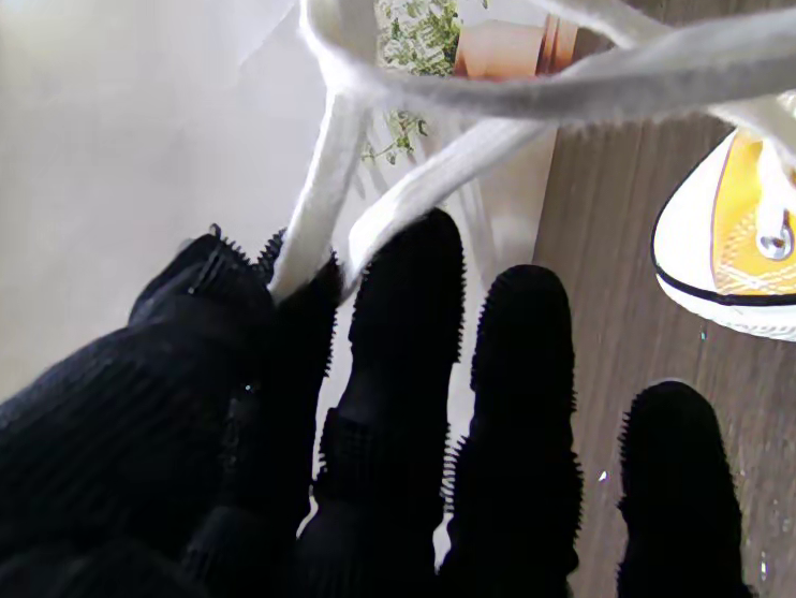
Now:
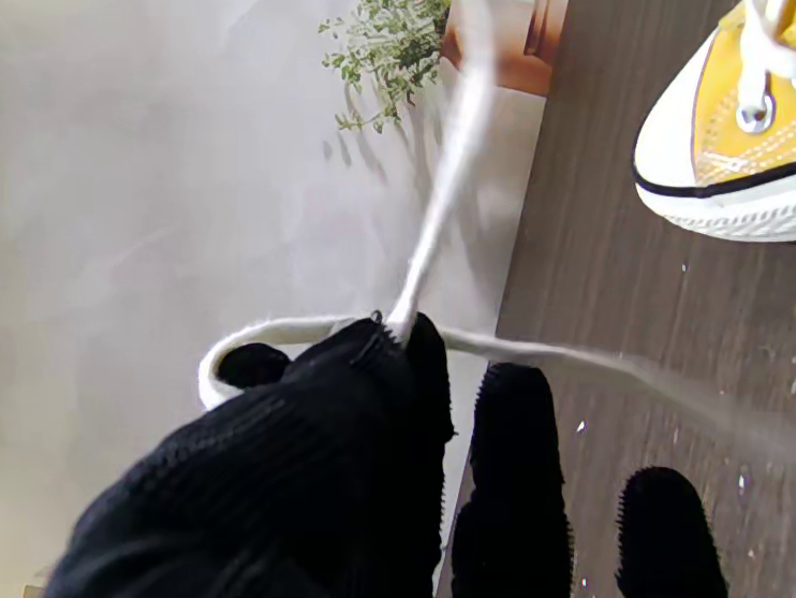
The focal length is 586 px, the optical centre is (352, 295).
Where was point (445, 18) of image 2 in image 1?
[455, 46]
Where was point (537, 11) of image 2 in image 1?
[547, 35]
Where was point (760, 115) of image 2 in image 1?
[778, 243]
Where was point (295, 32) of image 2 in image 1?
[306, 67]
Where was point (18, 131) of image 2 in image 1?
[39, 176]
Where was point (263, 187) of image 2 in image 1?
[280, 221]
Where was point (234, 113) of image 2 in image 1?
[249, 149]
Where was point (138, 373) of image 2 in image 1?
hidden
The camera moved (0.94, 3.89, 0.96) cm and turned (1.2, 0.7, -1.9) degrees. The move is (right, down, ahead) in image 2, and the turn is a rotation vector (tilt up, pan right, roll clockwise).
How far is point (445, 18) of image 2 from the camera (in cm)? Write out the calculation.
Same point in image 1: (455, 46)
Lens distortion: small
With the camera's turn undone = (455, 46) rotated by (-1.2, -0.7, 1.9) degrees = (455, 64)
Disparity in y = 64 - 18 = 46 px
Pixels from centre = 64 - 295 = -231 px
Depth = (focal length * move down - pixels from centre * move ahead) / disparity = (586 * 3.89 - (-231) * 0.96) / 46 = (2279.54 - (-221.76)) / 46 = 2501.3 / 46 = 54.4 cm
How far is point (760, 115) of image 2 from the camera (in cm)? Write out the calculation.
Same point in image 1: (778, 243)
Lens distortion: small
With the camera's turn undone = (778, 243) rotated by (-1.2, -0.7, 1.9) degrees = (768, 270)
Disparity in y = 270 - 115 = 155 px
Pixels from centre = 270 - 295 = -25 px
Depth = (focal length * move down - pixels from centre * move ahead) / disparity = (586 * 3.89 - (-25) * 0.96) / 155 = (2279.54 - (-24)) / 155 = 2303.54 / 155 = 14.9 cm
